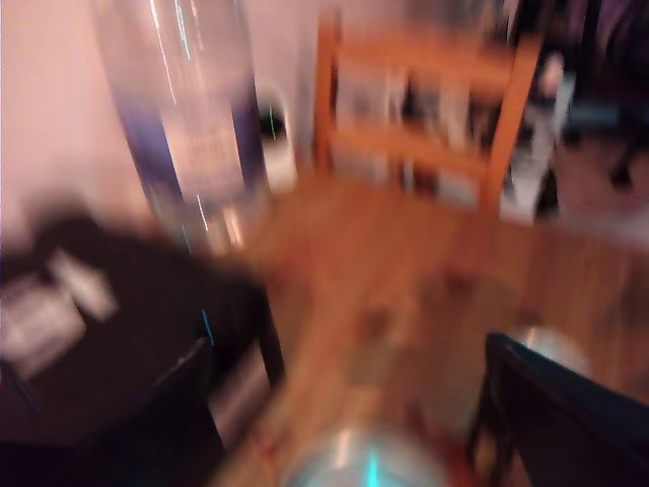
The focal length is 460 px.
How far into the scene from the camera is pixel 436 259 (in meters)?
0.547

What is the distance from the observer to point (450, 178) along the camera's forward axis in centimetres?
72.3

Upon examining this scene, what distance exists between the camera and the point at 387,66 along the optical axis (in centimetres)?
69.8

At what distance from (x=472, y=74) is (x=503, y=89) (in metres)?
0.049

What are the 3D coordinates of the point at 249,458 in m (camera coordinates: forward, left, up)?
(0.372, 0.066, -0.168)

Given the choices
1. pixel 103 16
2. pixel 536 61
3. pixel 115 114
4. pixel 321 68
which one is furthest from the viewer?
pixel 321 68

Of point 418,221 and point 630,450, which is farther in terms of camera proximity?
point 418,221

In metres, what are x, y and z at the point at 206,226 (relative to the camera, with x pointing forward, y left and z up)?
(0.551, 0.150, 0.027)

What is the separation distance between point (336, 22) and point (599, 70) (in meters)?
2.558

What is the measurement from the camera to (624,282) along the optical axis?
1.673ft

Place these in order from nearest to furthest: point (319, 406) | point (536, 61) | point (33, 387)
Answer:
point (33, 387) < point (319, 406) < point (536, 61)

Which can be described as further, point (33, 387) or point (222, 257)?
point (222, 257)

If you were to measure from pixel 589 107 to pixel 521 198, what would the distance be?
1.727 m

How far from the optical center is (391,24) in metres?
1.099

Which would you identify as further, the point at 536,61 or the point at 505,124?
the point at 505,124

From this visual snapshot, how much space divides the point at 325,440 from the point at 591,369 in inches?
10.03

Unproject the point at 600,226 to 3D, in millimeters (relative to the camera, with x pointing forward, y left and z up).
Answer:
(1758, -1026, 85)

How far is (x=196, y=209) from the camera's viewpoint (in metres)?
0.529

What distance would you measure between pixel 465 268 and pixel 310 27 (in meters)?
0.551

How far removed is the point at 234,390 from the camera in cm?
34.8

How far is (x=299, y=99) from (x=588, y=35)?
7.833 feet

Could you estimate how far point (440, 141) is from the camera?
0.708 meters

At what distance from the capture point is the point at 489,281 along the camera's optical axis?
0.517 meters
